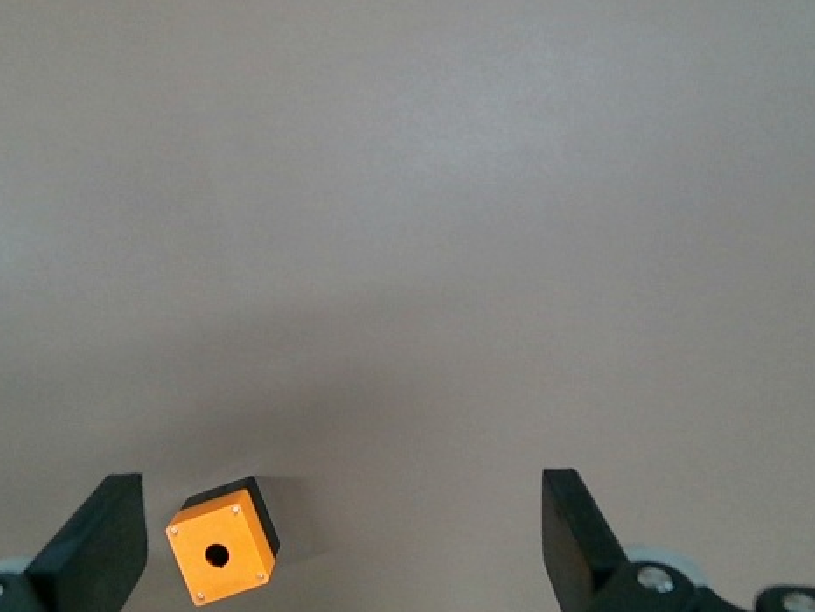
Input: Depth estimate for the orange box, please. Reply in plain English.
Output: The camera depth at the orange box is 59.8 cm.
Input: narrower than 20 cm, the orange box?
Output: Yes.
